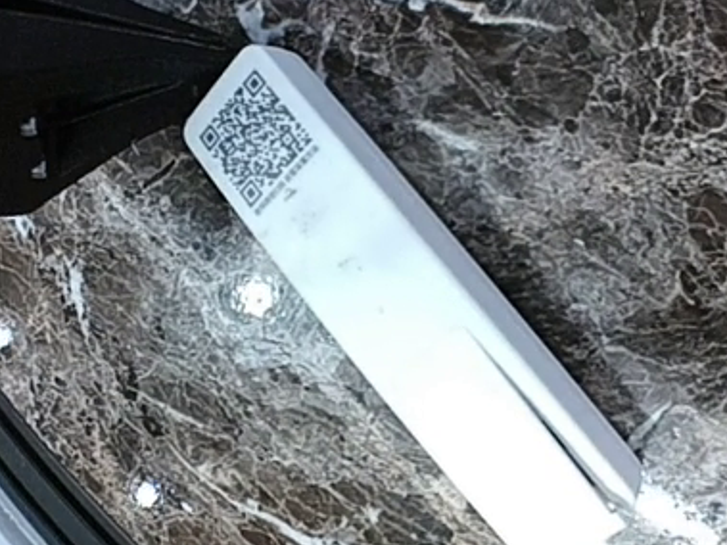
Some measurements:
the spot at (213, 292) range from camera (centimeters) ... 20.3
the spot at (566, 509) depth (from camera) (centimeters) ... 14.0
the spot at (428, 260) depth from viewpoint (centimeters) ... 14.7
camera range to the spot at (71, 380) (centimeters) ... 24.6
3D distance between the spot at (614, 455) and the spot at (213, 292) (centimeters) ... 12.7
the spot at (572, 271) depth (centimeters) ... 15.4
